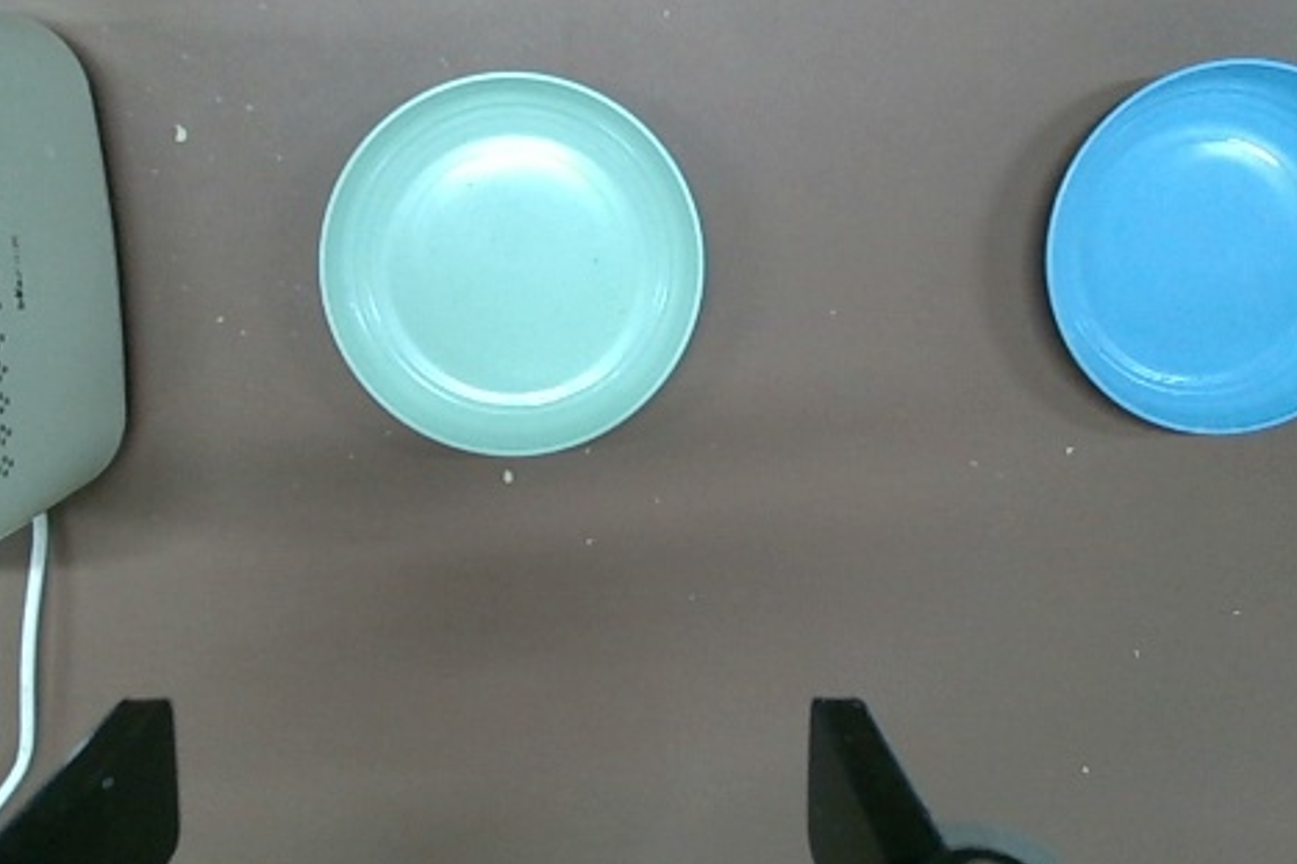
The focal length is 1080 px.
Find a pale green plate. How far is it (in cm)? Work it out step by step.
Position in the image: (509, 234)
Edges: (320, 263), (704, 263)
Size in the image = 704 − 320 = 384 px
Actual size ≈ 19.8 cm
Depth = focal length × actual size ÷ size in the image = 1080 × 19.8 ÷ 384 = 55.7 cm
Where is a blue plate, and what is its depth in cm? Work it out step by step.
Position in the image: (1231, 226)
Edges: (1231, 62), (1231, 432)
Size in the image = 432 − 62 = 370 px
Actual size ≈ 19.5 cm
Depth = focal length × actual size ÷ size in the image = 1080 × 19.5 ÷ 370 = 56.9 cm
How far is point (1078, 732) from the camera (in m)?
0.616
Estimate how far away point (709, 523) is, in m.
0.597
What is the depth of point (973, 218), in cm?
57.7
